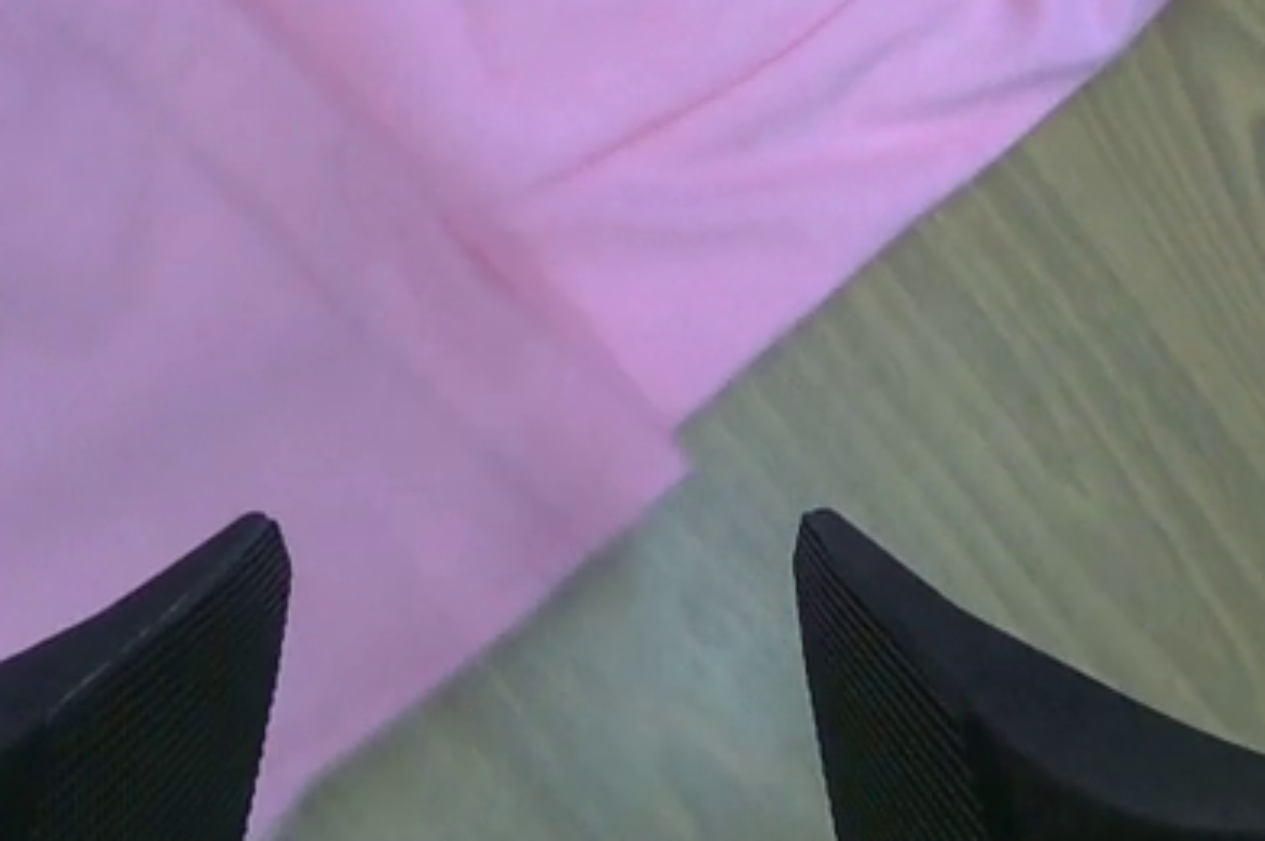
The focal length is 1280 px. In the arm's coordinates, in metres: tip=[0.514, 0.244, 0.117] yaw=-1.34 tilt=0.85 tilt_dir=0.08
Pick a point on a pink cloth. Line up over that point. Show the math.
Pink cloth: at (169, 63)
Spot straight below the gripper: (471, 465)
Offset right in the image ≈ -0.053 m
Offset up in the image ≈ 0.073 m
Image right, in the arm's axes = (cos(yaw), sin(yaw)) = (cos(-1.34), sin(-1.34)) = (0.229, -0.973)
Image up, in the arm's axes = (-sin(yaw), cos(yaw)) = (0.973, 0.229)
Move = offset right · image right + offset up · image up = -0.053 · (0.229, -0.973) + 0.073 · (0.973, 0.229) = (0.059, 0.068) m
Target = tip + move = (0.514, 0.244) + (0.059, 0.068) = (0.573, 0.312) m
Length of the move = √(0.059² + 0.068²) = 0.090 m
Already lined up (within 0.02 m)? 0.090 ≥ 0.02, so no
